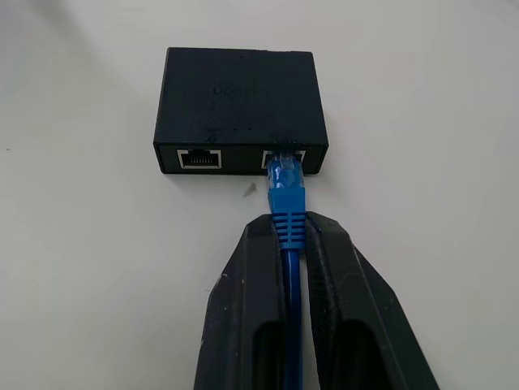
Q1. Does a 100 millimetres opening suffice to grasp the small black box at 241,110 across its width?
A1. Yes.

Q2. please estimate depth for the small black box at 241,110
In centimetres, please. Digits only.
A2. 10

